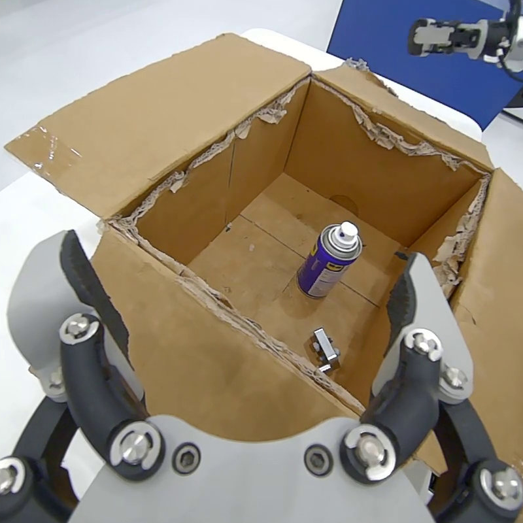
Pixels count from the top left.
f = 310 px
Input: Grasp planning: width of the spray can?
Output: The width across the spray can works out to 0.039 metres.
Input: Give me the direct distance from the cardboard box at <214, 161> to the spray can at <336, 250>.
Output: The direct distance between the cardboard box at <214, 161> and the spray can at <336, 250> works out to 0.144 metres.
